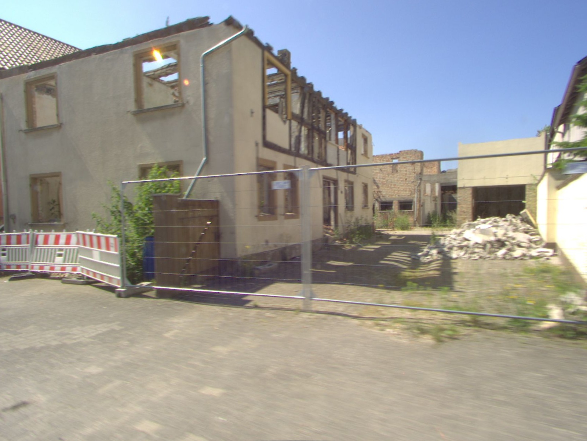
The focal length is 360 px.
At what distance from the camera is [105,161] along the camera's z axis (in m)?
9.14

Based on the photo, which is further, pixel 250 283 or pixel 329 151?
pixel 329 151

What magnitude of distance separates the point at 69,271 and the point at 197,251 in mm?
3653

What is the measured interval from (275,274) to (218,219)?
67.8 inches

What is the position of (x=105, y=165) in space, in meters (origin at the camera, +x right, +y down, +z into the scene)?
(-4.75, -1.31, 9.11)

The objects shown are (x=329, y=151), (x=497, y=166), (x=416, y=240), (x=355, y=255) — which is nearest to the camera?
(x=355, y=255)

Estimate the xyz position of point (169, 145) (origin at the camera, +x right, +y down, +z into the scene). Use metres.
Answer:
(-2.85, -1.66, 8.33)

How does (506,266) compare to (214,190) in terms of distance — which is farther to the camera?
(506,266)

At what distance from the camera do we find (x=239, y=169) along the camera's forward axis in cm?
778

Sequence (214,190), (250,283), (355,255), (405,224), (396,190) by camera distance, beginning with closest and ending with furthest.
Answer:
(250,283)
(214,190)
(355,255)
(405,224)
(396,190)

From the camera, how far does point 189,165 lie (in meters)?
8.13

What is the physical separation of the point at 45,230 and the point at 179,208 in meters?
6.26

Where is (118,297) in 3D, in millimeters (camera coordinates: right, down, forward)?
(-3105, 1311, 6385)

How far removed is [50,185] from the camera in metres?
11.8

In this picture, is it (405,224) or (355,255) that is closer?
(355,255)

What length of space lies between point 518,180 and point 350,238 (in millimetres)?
10011

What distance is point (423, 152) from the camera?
97.0 feet

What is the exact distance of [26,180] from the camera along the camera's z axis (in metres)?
10.4

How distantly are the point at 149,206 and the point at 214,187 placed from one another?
143cm

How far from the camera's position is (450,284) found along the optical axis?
6892mm

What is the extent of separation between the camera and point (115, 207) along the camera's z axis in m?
7.96

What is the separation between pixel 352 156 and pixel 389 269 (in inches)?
353

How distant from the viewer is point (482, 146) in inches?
761
